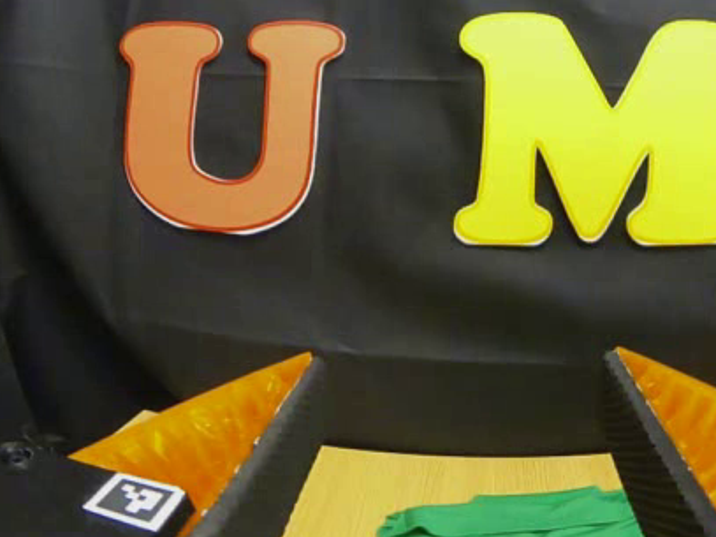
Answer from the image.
how much further back is the spot at x=108, y=395 compared to the spot at x=488, y=486
Approx. 148 mm.
how much further back is the spot at x=206, y=67 compared to the spot at x=667, y=391
Approx. 505 mm.
how much further back is the spot at x=264, y=323 compared to the spot at x=620, y=127
Approx. 141 mm.
